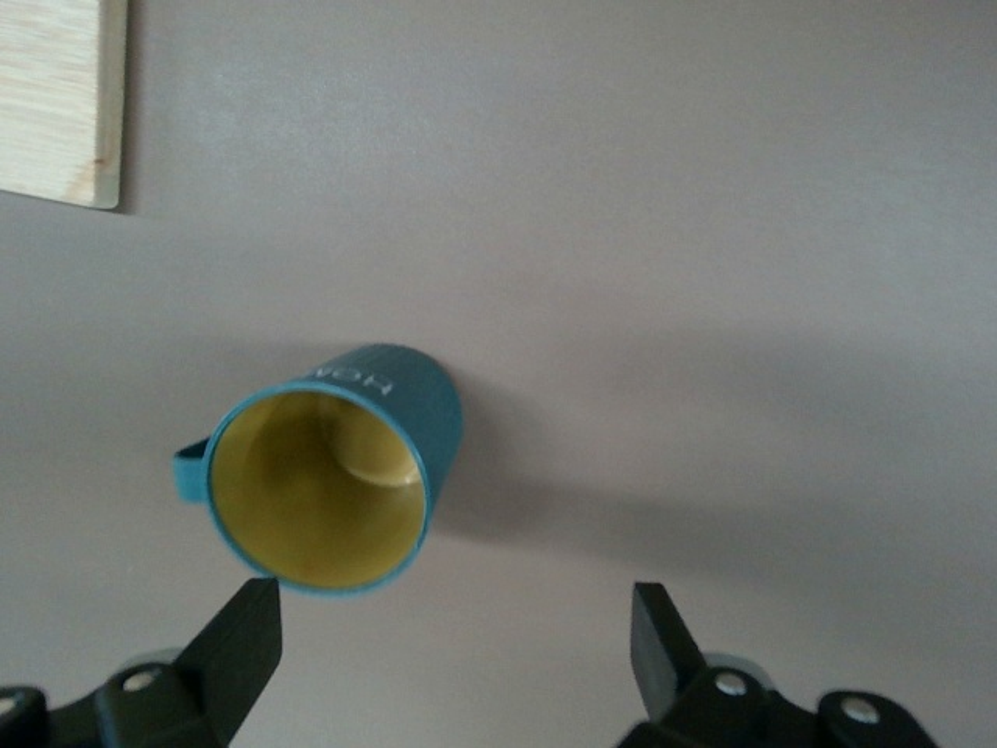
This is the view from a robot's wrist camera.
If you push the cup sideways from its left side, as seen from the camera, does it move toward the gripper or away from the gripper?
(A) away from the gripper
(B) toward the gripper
B
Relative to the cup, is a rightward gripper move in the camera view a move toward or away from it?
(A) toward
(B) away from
B
